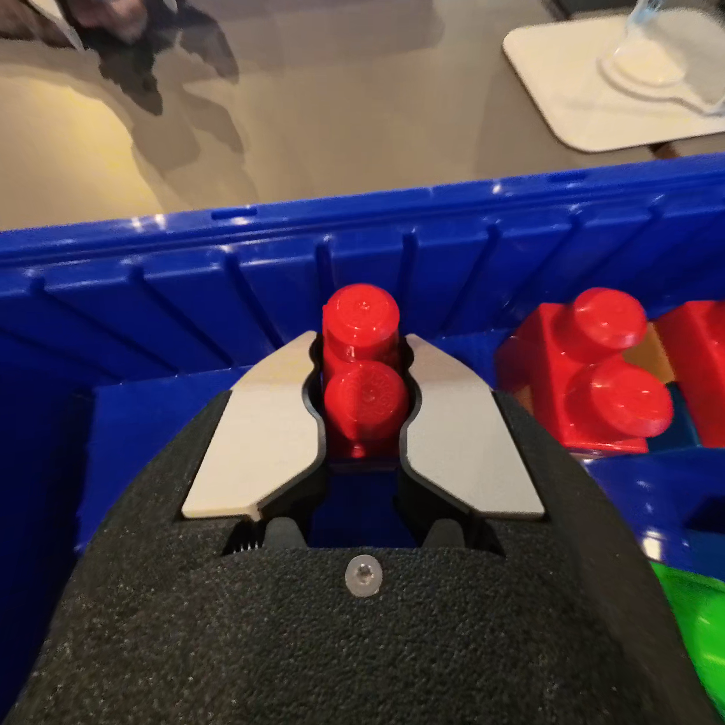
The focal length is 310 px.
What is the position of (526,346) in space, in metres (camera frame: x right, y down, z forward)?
(0.079, -0.008, 0.151)

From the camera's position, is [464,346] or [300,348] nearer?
[300,348]

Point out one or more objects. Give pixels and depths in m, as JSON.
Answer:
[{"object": "blue bin", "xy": [233, 277], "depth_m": 0.115}, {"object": "red two-stud block", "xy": [361, 374], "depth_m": 0.099}, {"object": "green block", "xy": [703, 641], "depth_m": 0.084}]

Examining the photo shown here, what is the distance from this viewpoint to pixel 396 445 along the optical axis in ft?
0.35

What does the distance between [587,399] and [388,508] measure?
4.21 inches

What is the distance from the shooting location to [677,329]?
0.14m

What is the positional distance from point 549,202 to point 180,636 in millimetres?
151

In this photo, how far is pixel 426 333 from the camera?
0.19 meters

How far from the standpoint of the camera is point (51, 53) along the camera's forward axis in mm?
291

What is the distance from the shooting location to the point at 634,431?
10.3cm

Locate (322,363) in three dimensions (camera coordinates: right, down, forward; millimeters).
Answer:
(-16, 0, 122)

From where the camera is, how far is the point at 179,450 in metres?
0.07

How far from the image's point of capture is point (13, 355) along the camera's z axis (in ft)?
0.46

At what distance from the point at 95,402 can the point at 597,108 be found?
1.443 feet

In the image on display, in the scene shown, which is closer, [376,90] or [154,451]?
[154,451]

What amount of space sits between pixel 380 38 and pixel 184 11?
200 mm

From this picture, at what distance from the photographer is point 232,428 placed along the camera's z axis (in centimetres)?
8.0

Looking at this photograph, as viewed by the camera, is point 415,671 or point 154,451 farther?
point 154,451
